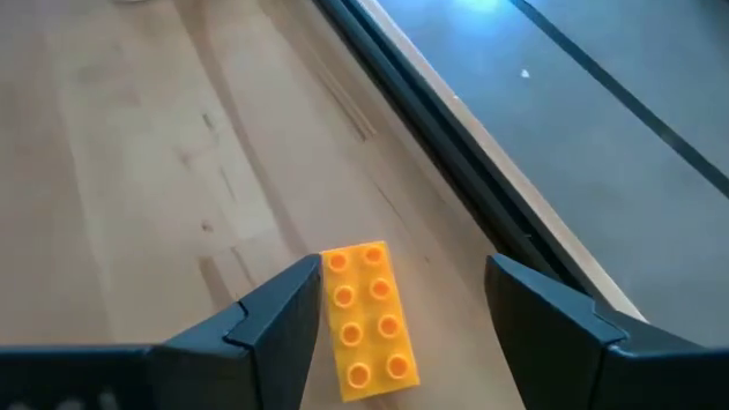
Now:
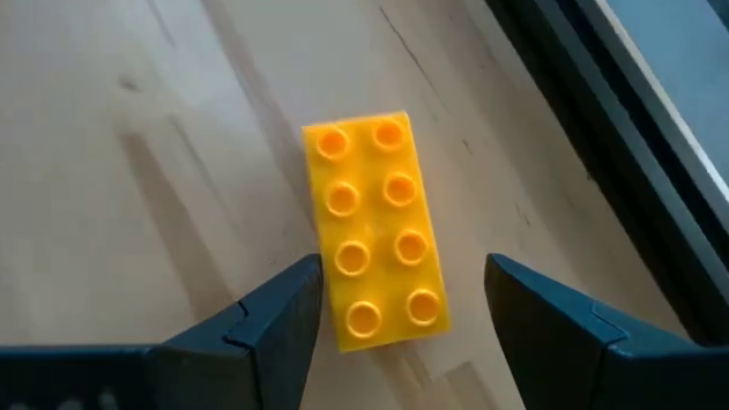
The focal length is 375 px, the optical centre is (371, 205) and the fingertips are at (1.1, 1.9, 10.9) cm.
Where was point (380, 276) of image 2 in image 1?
[369, 346]
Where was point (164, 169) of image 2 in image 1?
[225, 280]
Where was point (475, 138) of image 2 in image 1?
[434, 256]
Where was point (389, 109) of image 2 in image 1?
[374, 240]
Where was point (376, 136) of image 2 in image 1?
[365, 256]
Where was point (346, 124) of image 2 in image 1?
[346, 249]
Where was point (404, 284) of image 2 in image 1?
[385, 351]
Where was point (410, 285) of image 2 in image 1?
[389, 352]
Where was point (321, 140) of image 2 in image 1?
[331, 259]
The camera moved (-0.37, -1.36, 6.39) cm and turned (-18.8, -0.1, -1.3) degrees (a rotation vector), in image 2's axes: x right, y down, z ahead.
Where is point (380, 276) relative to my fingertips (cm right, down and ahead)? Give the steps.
Same point in image 1: (369, 346)
Lens distortion: small
Corrected for the turn = (369, 346) rotated by (18.8, 0.1, 1.3) degrees = (368, 217)
Disparity in y = 217 - 276 = -59 px
Pixels from centre = 217 - 205 = 12 px
Depth = (focal length * move down - pixels from centre * move ahead) / disparity = (375 * (-1.36) - 12 * 6.39) / (-59) = (-510 - 76.68) / (-59) = -586.68 / (-59) = 9.9 cm
Right of the camera = (x - centre x) * depth / focal length = (380 - 371) * 9.9 / 375 = 0.2 cm
Down from the camera = (y - centre y) * depth / focal length = (276 - 205) * 9.9 / 375 = 1.9 cm
From the fingertips = (right, down, depth) - fingertips = (0.2, 1.9, 9.9) - (1.1, 1.9, 10.9) = (-0.9, 0.0, -1.0) cm
Would closing now pinch that exact spot? yes
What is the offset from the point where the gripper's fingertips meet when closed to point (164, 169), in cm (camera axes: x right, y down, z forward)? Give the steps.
Same point in image 1: (225, 280)
Lens distortion: small
Corrected for the turn = (225, 280) rotated by (18.8, 0.1, 1.3) degrees = (227, 152)
Disparity in x = 227 - 164 = 63 px
Pixels from centre = 227 - 371 = -144 px
Depth = (focal length * move right - pixels from centre * move ahead) / disparity = (375 * (-0.37) - (-144) * 6.39) / 63 = (-138.75 - (-920.16)) / 63 = 781.41 / 63 = 12.4 cm
Right of the camera = (x - centre x) * depth / focal length = (164 - 371) * 12.4 / 375 = -6.8 cm
Down from the camera = (y - centre y) * depth / focal length = (169 - 205) * 12.4 / 375 = -1.2 cm
From the fingertips = (right, down, depth) - fingertips = (-6.8, -1.2, 12.4) - (1.1, 1.9, 10.9) = (-7.9, -3.1, 1.5) cm
Would closing now pinch that exact spot? no
